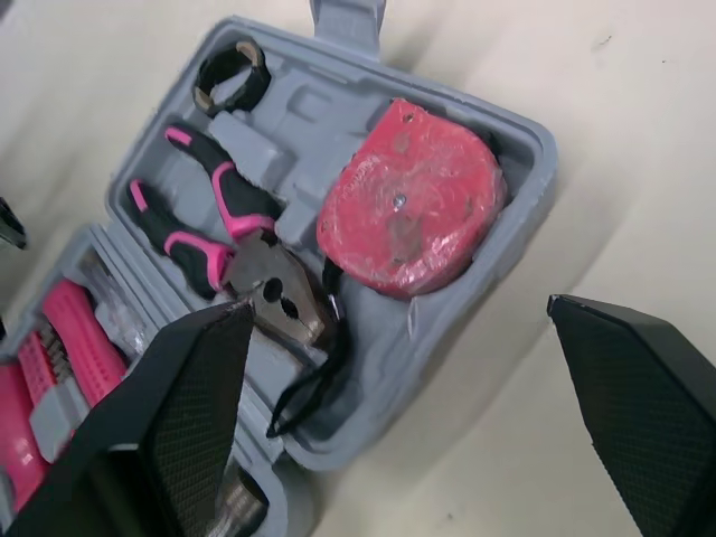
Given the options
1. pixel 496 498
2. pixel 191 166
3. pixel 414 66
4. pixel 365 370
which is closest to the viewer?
pixel 496 498

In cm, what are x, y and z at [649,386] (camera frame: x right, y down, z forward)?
(4.5, 1.7, 6.7)

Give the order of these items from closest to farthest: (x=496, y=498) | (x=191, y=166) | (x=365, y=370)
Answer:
1. (x=496, y=498)
2. (x=365, y=370)
3. (x=191, y=166)

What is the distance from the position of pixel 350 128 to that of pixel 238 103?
7.4 cm

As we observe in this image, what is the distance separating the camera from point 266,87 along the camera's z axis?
0.682ft

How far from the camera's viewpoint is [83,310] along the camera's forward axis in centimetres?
22.0

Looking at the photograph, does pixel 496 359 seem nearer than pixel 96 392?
Yes

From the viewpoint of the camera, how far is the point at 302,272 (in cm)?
15.4

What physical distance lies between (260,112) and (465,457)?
16.9cm

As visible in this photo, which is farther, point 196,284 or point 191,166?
point 191,166

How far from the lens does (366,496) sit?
131mm

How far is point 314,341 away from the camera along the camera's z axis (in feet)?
0.463

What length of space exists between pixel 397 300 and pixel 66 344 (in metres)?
0.179

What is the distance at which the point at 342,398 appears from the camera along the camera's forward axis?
0.451 feet

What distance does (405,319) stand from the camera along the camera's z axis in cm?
13.5

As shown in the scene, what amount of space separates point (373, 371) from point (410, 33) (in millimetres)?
140

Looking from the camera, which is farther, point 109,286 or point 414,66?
point 109,286

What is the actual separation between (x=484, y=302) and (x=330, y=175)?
0.074m

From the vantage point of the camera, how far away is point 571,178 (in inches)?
5.07

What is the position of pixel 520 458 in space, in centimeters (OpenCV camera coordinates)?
(4.2, 4.8, 11.4)

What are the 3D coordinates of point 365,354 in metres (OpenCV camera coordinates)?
(0.001, 0.025, 0.139)

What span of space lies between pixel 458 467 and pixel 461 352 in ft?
0.103

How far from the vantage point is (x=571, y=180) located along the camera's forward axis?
12.9 cm
